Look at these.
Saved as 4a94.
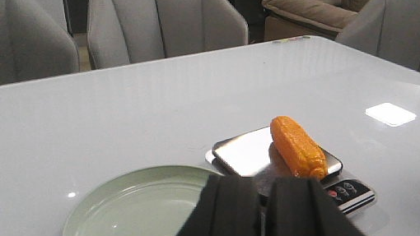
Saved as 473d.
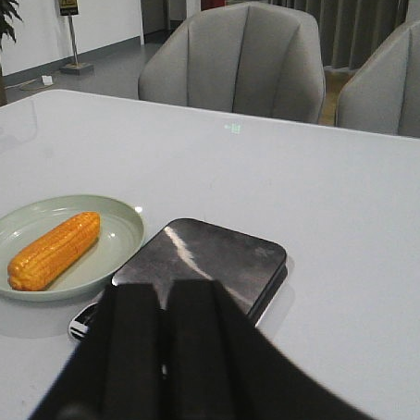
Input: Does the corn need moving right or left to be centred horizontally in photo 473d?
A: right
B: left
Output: A
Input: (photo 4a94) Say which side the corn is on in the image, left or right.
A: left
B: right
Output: B
